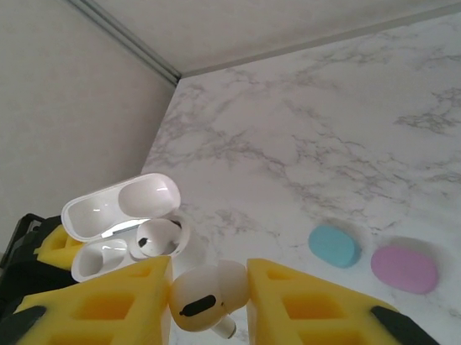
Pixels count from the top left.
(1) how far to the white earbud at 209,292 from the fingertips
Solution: 0.4 in.
